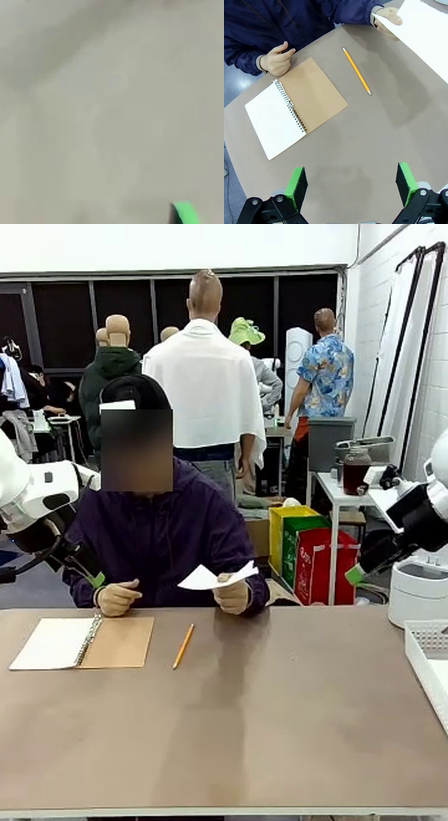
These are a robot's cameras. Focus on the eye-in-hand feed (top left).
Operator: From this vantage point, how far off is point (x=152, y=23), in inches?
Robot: Around 18.7 in
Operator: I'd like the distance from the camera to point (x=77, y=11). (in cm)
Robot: Around 49.0 cm
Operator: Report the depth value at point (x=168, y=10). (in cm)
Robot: Around 48.1 cm
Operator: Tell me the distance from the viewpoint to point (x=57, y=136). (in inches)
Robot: Around 17.2 in
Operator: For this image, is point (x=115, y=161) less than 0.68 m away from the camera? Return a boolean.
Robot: True
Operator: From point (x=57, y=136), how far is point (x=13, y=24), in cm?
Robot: Around 18.6 cm
